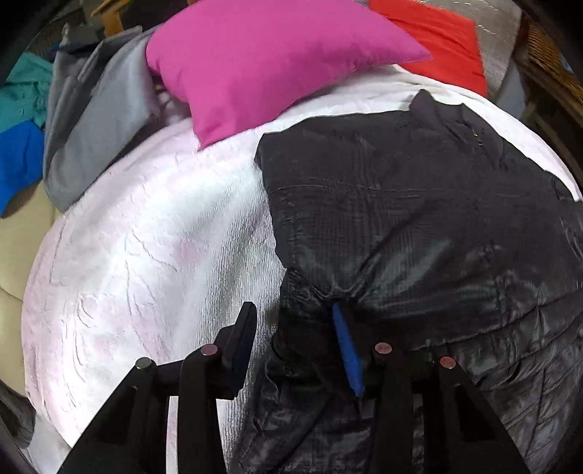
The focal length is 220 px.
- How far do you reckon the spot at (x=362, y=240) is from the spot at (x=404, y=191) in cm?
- 5.4 centimeters.
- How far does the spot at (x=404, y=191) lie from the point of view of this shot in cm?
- 13.3 centimeters.
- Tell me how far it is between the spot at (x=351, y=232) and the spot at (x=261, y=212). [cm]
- 7.9 centimeters.
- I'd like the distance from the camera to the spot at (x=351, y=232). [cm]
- 11.9 centimeters.
